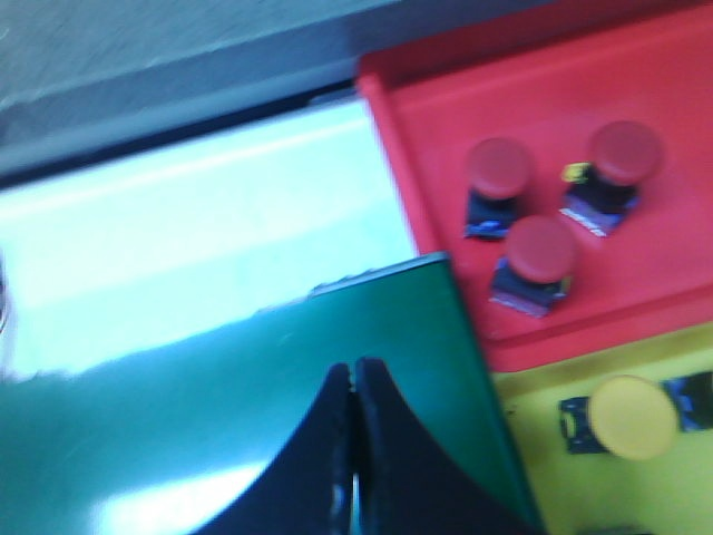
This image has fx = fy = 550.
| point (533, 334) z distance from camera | 34.0 cm |
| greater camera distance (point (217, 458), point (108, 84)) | point (108, 84) |
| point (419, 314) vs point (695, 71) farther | point (695, 71) |
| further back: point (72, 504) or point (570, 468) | point (570, 468) |
